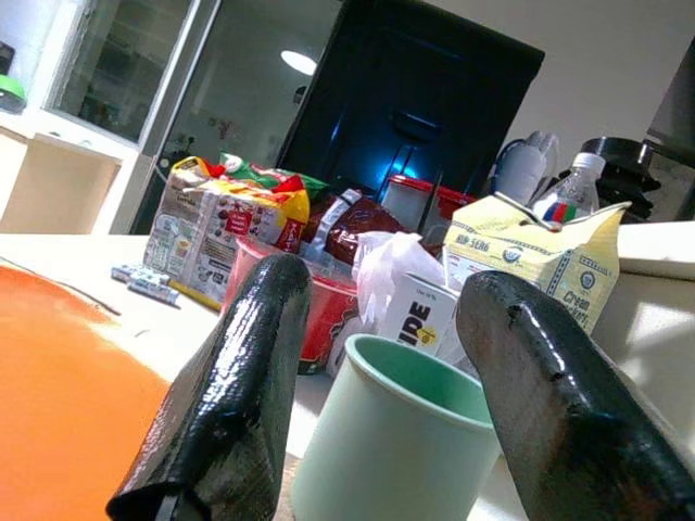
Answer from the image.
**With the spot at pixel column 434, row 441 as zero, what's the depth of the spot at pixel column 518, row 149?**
0.512 m

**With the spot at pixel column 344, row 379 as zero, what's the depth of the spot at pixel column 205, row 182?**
0.271 m

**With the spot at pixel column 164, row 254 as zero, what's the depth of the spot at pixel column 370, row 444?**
-0.289 m

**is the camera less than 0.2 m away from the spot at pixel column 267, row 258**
yes

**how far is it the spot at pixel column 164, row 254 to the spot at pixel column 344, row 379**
0.335 m

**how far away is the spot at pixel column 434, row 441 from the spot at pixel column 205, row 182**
0.380 m

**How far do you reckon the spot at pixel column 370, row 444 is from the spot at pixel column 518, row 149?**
0.615 m

